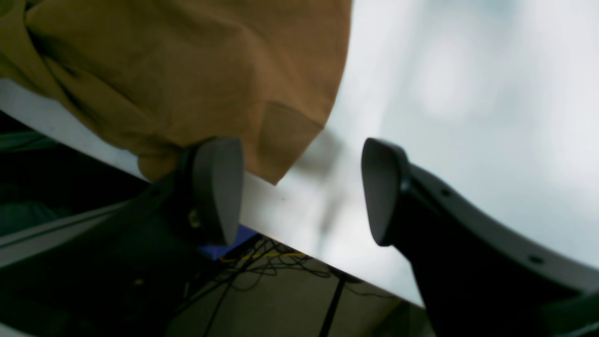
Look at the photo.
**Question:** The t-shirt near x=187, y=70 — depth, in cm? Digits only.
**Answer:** 17.3

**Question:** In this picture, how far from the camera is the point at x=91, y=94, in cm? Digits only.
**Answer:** 17.6

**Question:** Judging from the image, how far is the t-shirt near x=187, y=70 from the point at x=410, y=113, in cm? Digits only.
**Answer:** 15.7

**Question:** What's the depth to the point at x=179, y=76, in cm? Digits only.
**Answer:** 17.3

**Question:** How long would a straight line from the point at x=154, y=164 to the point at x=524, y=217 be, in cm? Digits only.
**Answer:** 26.5

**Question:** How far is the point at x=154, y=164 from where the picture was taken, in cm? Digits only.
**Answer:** 18.6

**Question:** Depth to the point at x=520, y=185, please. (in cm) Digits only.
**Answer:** 17.5

